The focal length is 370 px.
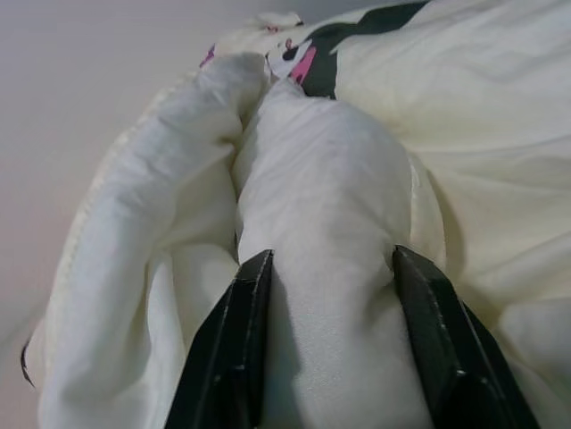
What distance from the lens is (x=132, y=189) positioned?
167 mm

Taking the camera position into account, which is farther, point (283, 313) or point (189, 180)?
point (189, 180)

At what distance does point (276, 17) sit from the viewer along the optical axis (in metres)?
0.643

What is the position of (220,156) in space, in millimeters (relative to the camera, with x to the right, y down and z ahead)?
(-43, -37, 225)

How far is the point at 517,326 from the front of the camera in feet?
0.301

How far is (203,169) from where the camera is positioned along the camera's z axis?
20.7cm

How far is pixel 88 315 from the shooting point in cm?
12.4

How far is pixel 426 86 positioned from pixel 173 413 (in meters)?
0.162

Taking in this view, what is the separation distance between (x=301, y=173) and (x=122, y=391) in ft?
0.319

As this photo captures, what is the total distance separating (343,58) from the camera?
0.249 meters

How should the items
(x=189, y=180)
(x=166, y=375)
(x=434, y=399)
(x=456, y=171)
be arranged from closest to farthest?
(x=434, y=399)
(x=166, y=375)
(x=456, y=171)
(x=189, y=180)

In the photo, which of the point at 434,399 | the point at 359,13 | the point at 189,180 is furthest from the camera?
the point at 359,13

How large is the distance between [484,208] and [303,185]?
6.4cm

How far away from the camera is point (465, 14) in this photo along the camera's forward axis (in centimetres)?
16.8

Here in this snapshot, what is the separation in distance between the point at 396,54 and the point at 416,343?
0.159 meters

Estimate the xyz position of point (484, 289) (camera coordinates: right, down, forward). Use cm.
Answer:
(6.0, 2.2, 11.2)

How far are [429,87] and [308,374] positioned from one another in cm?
13.9

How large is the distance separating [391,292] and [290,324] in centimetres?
3.1

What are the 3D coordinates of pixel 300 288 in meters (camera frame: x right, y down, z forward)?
(0.003, 0.019, 0.094)

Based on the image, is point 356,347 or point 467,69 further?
point 467,69

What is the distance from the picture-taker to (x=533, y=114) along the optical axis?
0.125 meters

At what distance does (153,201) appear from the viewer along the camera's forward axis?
0.168m
